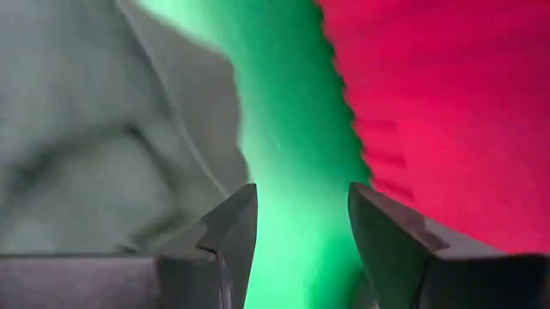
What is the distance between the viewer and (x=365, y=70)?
22.3 centimetres

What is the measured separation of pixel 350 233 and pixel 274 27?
22.9 centimetres

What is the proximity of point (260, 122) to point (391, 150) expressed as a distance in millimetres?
119

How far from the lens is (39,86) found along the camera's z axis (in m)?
0.198

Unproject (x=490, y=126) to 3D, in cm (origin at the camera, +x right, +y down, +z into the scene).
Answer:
(11.5, -1.6, 14.8)

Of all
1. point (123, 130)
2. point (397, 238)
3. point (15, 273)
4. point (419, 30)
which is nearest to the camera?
point (15, 273)

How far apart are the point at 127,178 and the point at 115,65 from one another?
91 mm

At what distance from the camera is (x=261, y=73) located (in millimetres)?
253

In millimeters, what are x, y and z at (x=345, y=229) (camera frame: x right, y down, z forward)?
(79, 82, 309)

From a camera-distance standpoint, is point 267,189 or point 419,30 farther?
point 267,189

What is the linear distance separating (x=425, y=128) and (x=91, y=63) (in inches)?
9.75

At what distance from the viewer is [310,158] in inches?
11.10

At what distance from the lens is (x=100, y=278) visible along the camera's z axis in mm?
34

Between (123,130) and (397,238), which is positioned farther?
(123,130)

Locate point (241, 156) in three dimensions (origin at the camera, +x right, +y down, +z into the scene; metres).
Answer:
(-0.031, 0.001, 0.260)

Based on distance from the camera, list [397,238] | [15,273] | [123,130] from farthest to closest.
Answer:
[123,130] → [397,238] → [15,273]

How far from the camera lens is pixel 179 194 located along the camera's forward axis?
0.244 meters

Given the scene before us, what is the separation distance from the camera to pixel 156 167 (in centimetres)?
23.8

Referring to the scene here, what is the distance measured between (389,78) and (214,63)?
143mm

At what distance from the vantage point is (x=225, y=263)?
0.214 ft

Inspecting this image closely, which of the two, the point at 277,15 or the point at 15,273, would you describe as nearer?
the point at 15,273

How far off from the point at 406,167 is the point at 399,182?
0.085 ft

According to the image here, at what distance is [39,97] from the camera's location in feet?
0.652
